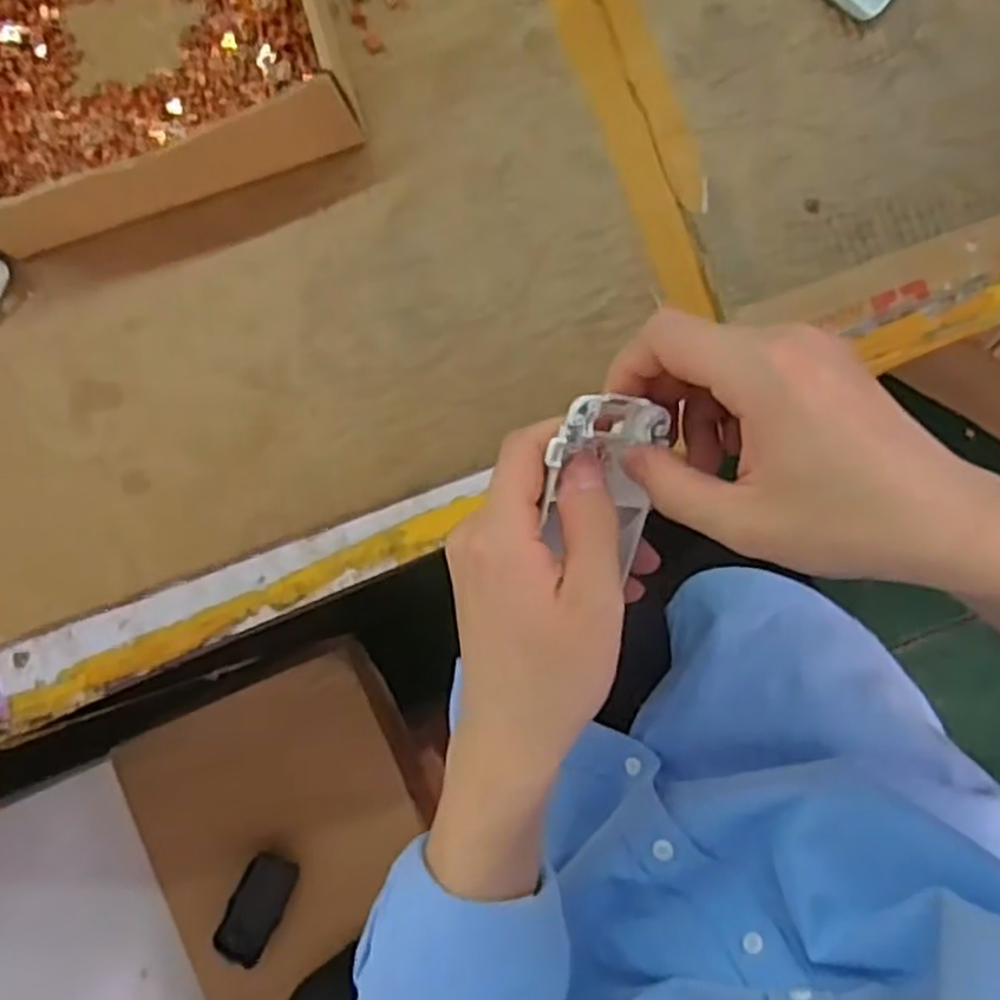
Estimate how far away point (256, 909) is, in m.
0.845
